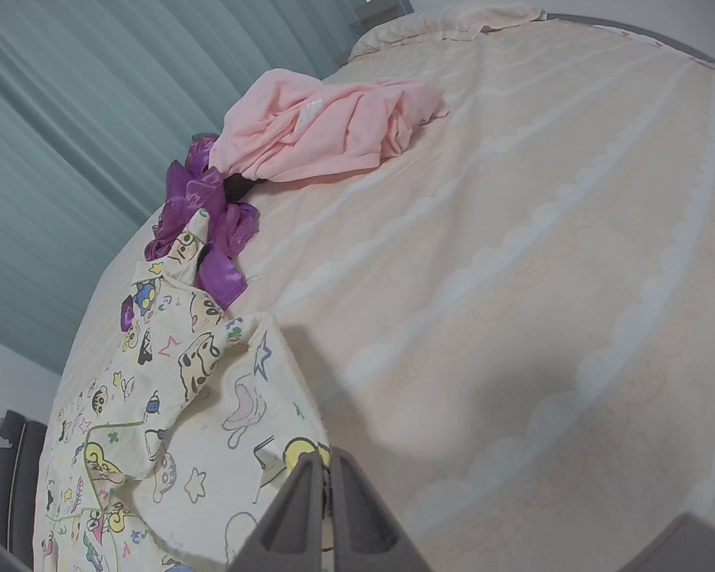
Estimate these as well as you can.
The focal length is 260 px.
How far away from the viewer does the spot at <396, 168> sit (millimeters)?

235

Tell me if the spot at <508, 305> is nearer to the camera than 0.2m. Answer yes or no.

yes

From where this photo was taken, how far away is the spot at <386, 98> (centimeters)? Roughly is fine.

21

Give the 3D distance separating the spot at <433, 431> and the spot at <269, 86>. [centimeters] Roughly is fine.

40

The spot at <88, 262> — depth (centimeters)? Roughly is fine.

102

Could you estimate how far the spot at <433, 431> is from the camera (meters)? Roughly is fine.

0.10

